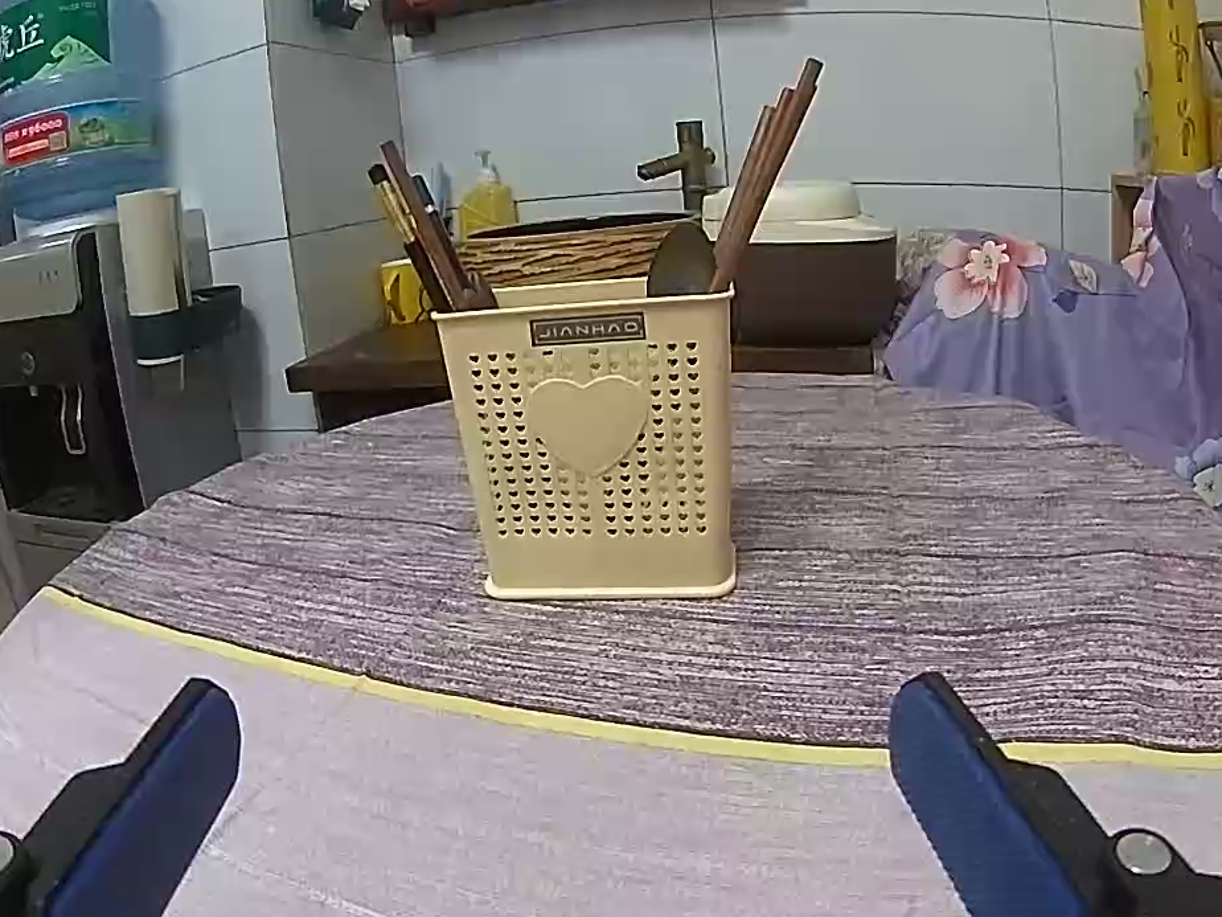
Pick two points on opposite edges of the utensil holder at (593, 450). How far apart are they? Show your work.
True size ≈ 12.9 cm
Edges: (462, 440), (729, 435)
Size in the image = √((729 − 462)² + (440 − 435)²) = 267 px
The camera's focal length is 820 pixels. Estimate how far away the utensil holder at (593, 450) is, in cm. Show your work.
Depth = focal length × true size / size in the image = 820 × 12.9 / 267 = 39.6 cm
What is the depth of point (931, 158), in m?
1.198
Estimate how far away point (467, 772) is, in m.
0.298
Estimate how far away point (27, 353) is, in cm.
97.0
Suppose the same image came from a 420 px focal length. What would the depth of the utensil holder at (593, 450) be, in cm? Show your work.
Depth = focal length × true size / size in the image = 420 × 12.9 / 267 = 20.3 cm
